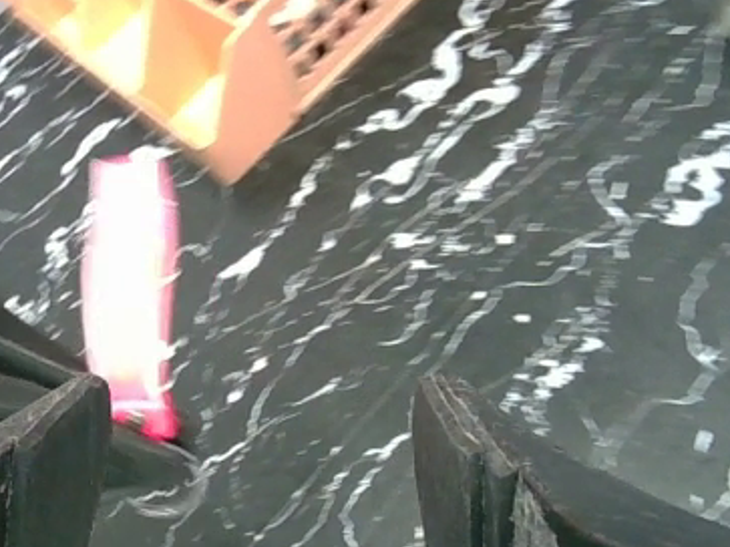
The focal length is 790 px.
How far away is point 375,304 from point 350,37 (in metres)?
0.189

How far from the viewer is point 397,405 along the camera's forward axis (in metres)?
0.413

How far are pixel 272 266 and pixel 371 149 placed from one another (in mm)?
96

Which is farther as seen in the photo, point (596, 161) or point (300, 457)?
point (596, 161)

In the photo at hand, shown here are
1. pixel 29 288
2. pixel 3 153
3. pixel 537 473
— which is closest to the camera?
pixel 537 473

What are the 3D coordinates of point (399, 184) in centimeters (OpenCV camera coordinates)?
(2.0, -5.3, 47.9)

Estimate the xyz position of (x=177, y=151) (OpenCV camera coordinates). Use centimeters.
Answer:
(-12.9, -8.4, 53.9)

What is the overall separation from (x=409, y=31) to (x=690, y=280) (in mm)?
248

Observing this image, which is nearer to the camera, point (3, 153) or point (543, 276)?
point (543, 276)

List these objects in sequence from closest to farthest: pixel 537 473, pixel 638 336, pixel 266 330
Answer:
pixel 537 473 → pixel 638 336 → pixel 266 330

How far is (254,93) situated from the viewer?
0.482m

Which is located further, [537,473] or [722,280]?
[722,280]

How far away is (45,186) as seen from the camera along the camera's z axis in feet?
1.838

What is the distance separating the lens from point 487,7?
0.525 meters

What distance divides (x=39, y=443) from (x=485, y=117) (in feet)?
1.364

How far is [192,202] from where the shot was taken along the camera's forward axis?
0.515m

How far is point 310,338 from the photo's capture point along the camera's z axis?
0.445 metres

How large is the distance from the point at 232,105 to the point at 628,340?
10.19 inches

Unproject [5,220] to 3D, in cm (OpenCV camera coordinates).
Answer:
(-26.1, -3.9, 55.5)

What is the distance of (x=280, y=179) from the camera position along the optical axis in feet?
1.655

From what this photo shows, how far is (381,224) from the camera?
469 millimetres

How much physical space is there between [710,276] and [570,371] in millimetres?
83

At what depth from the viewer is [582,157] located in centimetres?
45.4
